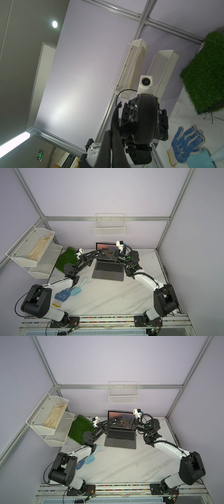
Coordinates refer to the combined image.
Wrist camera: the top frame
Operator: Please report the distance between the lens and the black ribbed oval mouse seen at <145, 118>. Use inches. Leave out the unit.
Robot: 4.3
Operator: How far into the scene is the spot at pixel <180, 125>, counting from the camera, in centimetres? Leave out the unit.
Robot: 52.7
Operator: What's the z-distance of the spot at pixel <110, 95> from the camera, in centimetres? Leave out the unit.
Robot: 71.6
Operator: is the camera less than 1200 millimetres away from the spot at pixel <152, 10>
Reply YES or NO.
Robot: YES.
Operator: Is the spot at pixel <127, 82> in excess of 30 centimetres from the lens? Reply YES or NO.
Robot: YES.
